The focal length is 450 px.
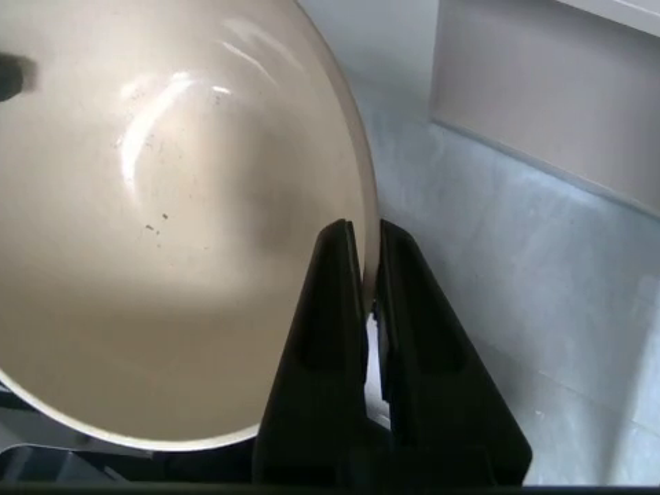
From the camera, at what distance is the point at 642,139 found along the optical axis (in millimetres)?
510

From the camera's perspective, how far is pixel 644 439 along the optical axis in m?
0.606

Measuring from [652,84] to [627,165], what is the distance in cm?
9.4

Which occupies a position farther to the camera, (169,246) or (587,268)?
(587,268)

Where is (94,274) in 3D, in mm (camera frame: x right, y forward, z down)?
(-93, 179, 11)

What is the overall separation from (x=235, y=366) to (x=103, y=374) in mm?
49

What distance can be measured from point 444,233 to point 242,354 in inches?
21.46

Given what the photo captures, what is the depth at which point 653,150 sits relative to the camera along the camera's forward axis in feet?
1.668

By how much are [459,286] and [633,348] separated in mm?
240

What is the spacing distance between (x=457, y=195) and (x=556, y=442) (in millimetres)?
378

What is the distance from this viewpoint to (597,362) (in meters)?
0.617

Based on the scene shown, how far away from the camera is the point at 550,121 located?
0.538 meters

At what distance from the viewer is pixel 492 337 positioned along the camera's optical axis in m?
0.652

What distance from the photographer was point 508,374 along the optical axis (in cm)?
64.8

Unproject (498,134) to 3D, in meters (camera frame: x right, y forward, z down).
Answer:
(0.211, 0.560, -0.141)

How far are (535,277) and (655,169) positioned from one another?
0.651 feet

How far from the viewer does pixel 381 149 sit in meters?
0.686

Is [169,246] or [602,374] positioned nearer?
[169,246]

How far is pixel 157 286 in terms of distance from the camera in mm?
181

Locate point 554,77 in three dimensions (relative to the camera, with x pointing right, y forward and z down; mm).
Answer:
(270, 536, -204)
